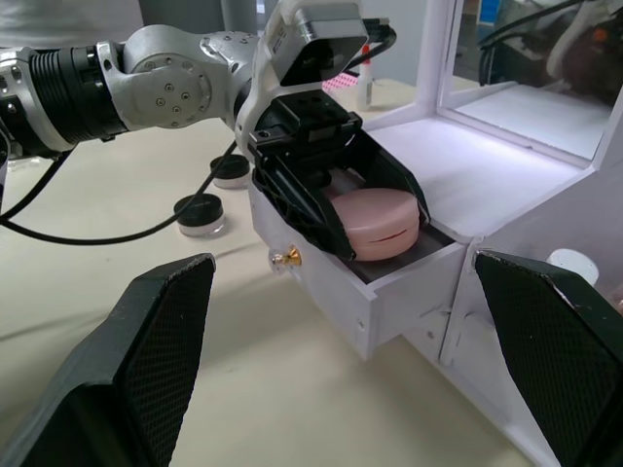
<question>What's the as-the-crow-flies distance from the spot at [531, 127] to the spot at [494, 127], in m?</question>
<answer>0.029 meters.</answer>
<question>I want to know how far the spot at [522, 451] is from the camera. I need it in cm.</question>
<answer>23.5 centimeters.</answer>
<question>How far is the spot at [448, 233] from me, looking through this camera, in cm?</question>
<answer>21.4 centimeters.</answer>
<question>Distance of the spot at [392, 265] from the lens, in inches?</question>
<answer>8.2 inches.</answer>
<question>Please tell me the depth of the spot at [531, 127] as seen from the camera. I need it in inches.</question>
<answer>12.1 inches.</answer>
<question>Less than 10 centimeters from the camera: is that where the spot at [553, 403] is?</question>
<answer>Yes.</answer>
